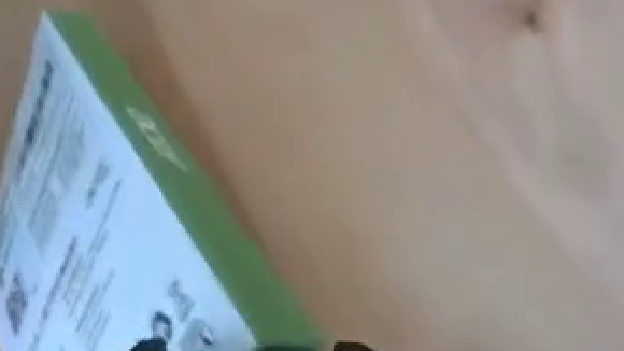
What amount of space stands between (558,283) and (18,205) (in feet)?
0.457

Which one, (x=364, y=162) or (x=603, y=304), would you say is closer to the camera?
(x=603, y=304)

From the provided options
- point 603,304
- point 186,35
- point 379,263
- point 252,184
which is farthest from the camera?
point 186,35

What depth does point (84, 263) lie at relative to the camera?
156 mm

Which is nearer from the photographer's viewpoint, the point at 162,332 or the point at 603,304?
the point at 603,304

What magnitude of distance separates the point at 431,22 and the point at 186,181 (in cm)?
5.6

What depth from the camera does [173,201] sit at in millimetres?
137

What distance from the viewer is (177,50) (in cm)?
17.4

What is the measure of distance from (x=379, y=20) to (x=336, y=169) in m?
0.029

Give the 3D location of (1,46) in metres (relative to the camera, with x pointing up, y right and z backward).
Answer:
(0.046, -0.108, -0.233)

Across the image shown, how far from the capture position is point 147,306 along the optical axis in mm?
136

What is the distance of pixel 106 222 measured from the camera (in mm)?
151

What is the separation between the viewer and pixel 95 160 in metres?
0.157

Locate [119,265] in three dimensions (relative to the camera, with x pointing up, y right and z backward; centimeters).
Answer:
(-1.9, -4.1, -14.5)

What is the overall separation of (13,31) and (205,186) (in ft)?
0.405

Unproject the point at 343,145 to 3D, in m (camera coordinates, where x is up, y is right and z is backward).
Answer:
(0.005, 0.005, -0.139)

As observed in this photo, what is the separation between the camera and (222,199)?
0.155 meters

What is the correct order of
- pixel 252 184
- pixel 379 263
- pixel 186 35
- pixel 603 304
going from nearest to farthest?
pixel 603 304
pixel 379 263
pixel 252 184
pixel 186 35

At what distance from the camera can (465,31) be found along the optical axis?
0.129 metres

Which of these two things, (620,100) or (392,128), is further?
(392,128)

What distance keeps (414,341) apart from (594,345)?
0.091 feet

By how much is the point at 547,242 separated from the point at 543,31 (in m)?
0.033

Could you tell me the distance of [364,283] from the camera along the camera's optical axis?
13.0 cm
